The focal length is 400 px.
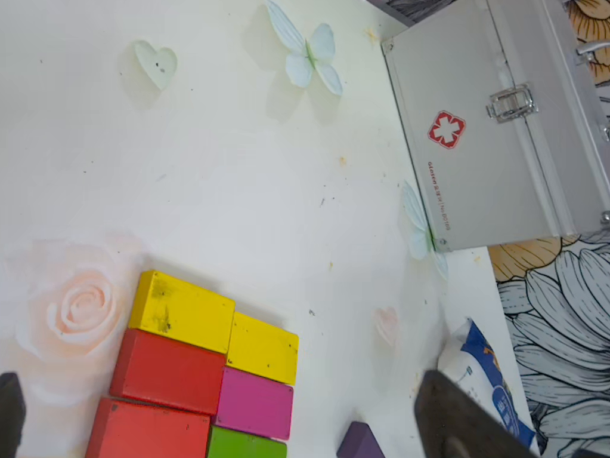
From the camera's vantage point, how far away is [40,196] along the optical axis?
0.188 metres

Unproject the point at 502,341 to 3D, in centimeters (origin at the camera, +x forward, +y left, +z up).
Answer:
(60.2, -24.4, -12.8)

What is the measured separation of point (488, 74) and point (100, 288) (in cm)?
43.0

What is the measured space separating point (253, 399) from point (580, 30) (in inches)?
26.11

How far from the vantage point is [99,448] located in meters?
0.185

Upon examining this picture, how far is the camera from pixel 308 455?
12.03 inches

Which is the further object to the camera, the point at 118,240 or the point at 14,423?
the point at 118,240

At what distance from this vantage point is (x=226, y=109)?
0.300m

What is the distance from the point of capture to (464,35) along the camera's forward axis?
463 mm

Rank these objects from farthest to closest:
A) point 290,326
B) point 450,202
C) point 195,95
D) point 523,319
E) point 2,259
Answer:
point 523,319, point 450,202, point 290,326, point 195,95, point 2,259

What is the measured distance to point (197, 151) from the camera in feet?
0.892

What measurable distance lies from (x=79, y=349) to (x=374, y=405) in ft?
0.836

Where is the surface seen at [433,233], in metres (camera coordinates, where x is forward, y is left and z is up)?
(0.511, -0.143, -0.001)

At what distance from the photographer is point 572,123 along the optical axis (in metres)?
0.419

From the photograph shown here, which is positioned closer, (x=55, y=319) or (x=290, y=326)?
(x=55, y=319)

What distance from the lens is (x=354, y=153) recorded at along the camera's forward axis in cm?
42.5

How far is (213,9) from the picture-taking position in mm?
308

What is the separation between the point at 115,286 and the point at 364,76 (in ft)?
1.213

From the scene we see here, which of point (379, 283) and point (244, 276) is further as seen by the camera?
point (379, 283)

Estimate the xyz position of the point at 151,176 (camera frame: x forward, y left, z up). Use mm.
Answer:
(240, 98, 31)

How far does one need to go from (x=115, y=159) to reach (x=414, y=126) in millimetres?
381

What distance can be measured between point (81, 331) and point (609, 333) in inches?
26.18

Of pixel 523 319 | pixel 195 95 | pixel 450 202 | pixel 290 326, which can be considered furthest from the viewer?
pixel 523 319
